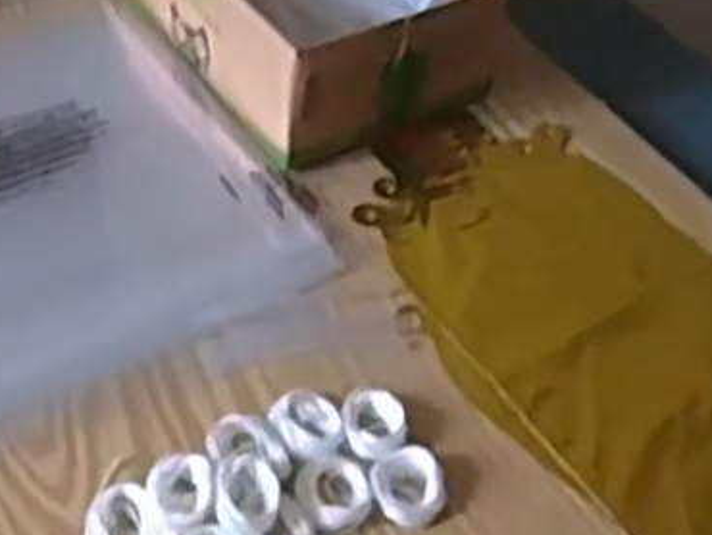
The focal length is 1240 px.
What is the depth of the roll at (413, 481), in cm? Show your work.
Opposite edges: (395, 450), (427, 526)
Physical size ≈ 2.9 cm
Size in pixels = √((427 - 395)² + (526 - 450)²) = 82 px
Depth = focal length · physical size / size in pixels = 1240 · 2.9 / 82 = 43.9 cm
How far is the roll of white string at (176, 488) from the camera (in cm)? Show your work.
Opposite edges: (179, 453), (179, 533)
Physical size ≈ 2.7 cm
Size in pixels = 533 - 453 = 80 px
Depth = focal length · physical size / size in pixels = 1240 · 2.7 / 80 = 41.9 cm
